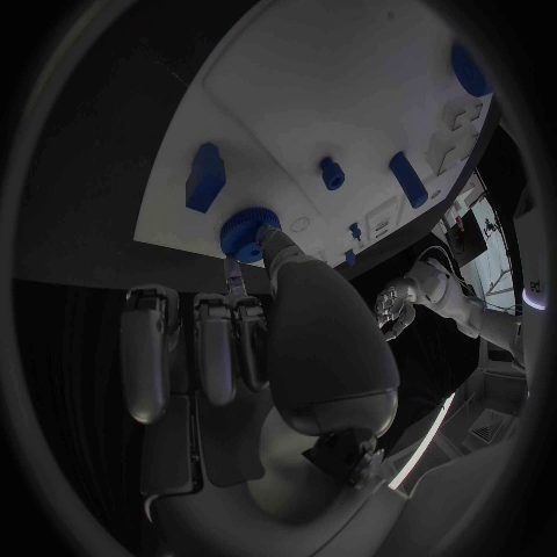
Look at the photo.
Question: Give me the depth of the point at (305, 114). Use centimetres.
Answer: The depth is 6 centimetres.

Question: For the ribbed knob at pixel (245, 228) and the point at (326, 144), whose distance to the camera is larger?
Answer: The ribbed knob at pixel (245, 228) lies farther out.

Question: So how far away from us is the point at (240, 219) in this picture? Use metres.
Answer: Around 0.12 metres.

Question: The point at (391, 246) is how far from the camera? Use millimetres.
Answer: Its depth is about 421 millimetres.

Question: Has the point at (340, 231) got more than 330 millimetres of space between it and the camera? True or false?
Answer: False.

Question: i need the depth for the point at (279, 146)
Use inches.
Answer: The camera is 3 inches from the point at (279, 146).

